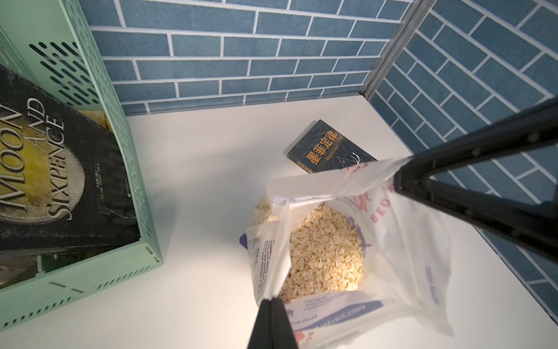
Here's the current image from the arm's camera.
Question: whats closer to the camera the point at (275, 135) or the point at (192, 4)
Reply in plain English.
Answer: The point at (192, 4), by the look of it.

Question: Depth-wise, which is further back, the point at (159, 47) or the point at (371, 50)? Reply in plain English.
Answer: Looks like the point at (371, 50).

Question: Between the point at (228, 55) and the point at (123, 10), which is nearer the lens? Reply in plain English.
Answer: Looks like the point at (123, 10).

Question: I need to know: is the point at (177, 87) over 59 cm from the camera?
Answer: No.

Question: how far apart the point at (123, 10) and the point at (192, 4)
Reply in plain English.
Answer: 9.5 cm or so.

